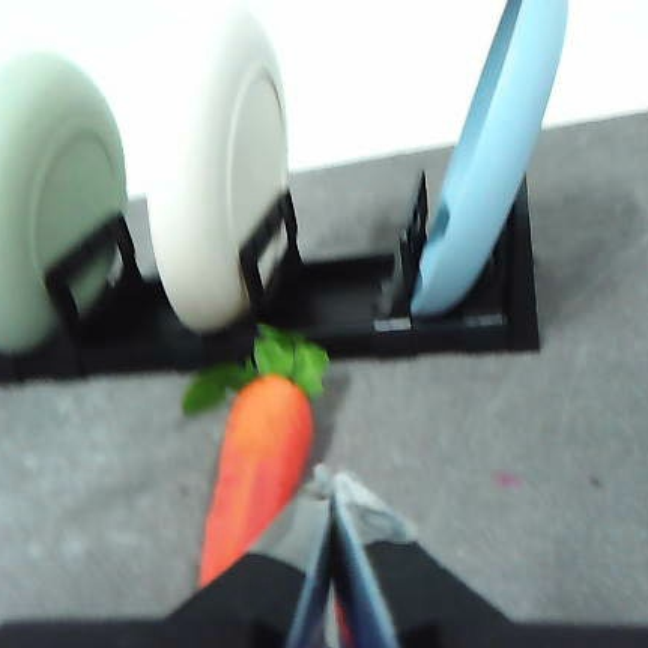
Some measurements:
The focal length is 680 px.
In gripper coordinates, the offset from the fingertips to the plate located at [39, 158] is 0.172 meters to the left, 0.037 meters up and 0.301 meters forward.
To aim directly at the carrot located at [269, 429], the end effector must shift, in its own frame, down.
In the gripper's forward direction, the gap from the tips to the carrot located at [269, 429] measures 0.167 meters.
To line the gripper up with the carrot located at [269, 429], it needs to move 0.029 meters to the left.
